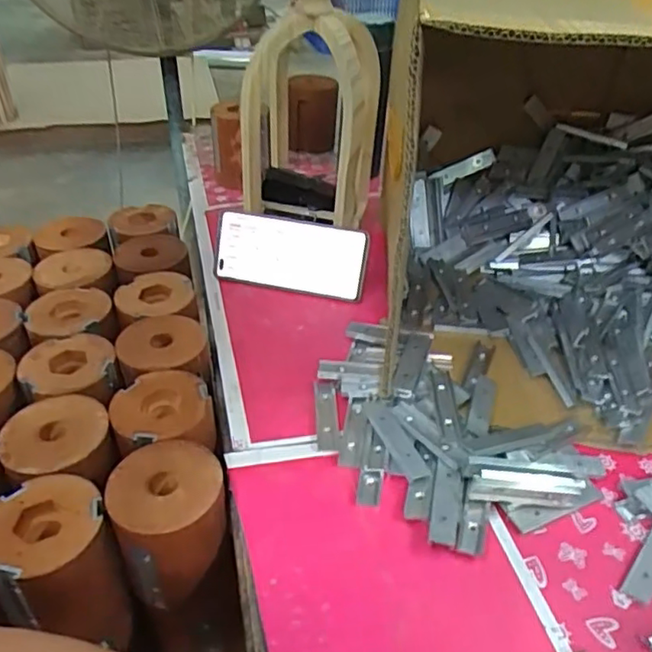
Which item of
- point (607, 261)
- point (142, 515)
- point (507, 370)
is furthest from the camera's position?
point (607, 261)

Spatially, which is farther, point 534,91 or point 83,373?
point 534,91

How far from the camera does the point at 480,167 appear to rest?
728 millimetres

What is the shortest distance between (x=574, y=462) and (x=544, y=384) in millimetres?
94

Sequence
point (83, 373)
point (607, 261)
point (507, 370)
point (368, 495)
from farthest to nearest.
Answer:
point (607, 261) → point (507, 370) → point (83, 373) → point (368, 495)

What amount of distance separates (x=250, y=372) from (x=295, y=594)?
222 millimetres

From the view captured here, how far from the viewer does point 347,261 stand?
0.651 m

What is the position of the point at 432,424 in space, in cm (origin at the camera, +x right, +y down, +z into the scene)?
(8.6, 8.0, 49.8)

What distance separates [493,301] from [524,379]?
0.113 metres

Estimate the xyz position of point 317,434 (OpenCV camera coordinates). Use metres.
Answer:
(-0.007, 0.090, 0.507)

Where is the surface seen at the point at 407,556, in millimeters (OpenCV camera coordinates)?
(55, 157, 417)

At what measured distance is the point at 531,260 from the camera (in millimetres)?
674

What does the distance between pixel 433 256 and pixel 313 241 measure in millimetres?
147

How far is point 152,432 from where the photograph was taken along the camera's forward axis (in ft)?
1.521

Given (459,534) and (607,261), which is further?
(607,261)

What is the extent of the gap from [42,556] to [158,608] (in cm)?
11.4

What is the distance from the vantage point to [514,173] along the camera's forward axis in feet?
2.398

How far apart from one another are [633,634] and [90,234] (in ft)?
2.095

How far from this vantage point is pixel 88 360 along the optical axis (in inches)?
20.93

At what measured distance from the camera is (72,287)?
0.619m

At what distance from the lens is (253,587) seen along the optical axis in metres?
0.401

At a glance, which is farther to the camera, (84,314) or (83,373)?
(84,314)

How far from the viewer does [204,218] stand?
0.798 m
